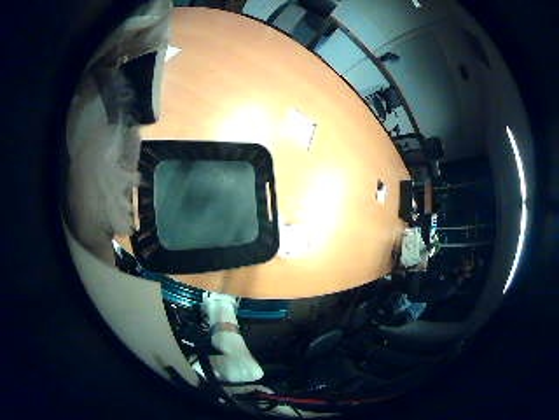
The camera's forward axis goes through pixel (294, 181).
Could you check if the spot at (x=180, y=193) is closer to the camera than 20 centimetres? No.
What is the distance between the spot at (x=180, y=193) and the spot at (x=238, y=100), measured point to point? Round it. Say it as you would aloud. Thirty-eight centimetres.
depth of the spot at (x=266, y=286)
Round it. Say it as you would aloud. Thirty-nine centimetres.
